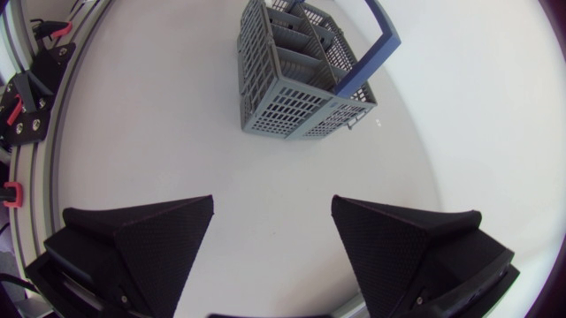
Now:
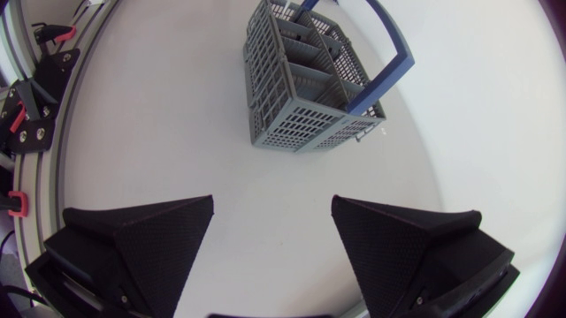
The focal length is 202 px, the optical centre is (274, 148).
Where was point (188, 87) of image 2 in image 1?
[181, 77]
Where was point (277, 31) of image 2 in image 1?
[267, 18]
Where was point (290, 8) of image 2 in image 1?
[283, 0]
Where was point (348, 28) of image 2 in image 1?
[343, 23]
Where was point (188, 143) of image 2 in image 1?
[179, 130]
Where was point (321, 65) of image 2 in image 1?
[311, 52]
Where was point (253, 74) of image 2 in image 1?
[244, 62]
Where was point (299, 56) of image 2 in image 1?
[290, 44]
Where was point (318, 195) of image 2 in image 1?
[311, 186]
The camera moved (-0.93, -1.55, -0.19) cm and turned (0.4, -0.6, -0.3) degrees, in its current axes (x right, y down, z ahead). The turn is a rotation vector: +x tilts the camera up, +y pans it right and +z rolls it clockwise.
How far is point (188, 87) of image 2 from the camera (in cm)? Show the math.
Match in image 1: (181, 77)
Lens distortion: too large to triangulate
Estimated depth ~ 26.3 cm
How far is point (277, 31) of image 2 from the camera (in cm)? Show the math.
Match in image 1: (267, 18)
Lens distortion: too large to triangulate
Estimated depth ~ 20.2 cm
